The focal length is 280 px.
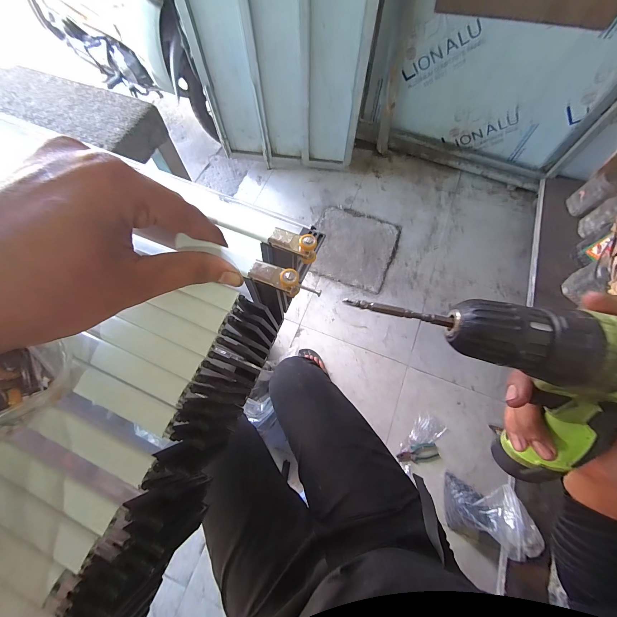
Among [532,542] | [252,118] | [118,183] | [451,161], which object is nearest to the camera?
[118,183]

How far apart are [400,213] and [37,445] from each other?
1.556 m

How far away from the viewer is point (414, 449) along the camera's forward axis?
1.042 metres

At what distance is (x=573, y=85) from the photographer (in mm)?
1079

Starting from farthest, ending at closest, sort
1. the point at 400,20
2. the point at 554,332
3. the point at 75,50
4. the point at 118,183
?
the point at 75,50 → the point at 400,20 → the point at 554,332 → the point at 118,183

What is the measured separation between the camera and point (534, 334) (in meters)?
0.158

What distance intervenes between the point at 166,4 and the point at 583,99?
1776 millimetres

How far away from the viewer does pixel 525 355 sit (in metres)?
0.162

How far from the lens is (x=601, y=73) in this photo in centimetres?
100.6

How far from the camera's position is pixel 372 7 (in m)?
0.910

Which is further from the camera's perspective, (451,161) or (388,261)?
(451,161)

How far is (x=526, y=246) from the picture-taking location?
1302 mm

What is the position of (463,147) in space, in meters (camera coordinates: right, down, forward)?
(0.809, -0.845, 1.459)

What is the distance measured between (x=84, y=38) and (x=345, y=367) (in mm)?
2556

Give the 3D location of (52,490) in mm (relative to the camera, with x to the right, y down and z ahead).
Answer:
(-138, 98, 150)

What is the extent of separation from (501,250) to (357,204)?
73.3 centimetres

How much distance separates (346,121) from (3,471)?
1.511 meters

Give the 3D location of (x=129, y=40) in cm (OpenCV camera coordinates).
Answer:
(-99.6, -149.2, 155.1)

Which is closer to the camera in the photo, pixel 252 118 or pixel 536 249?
pixel 536 249

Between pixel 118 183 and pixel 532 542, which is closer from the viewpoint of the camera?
pixel 118 183

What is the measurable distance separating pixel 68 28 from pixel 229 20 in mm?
1489

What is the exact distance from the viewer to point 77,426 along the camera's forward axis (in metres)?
0.164

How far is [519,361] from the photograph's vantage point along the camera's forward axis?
0.544 ft
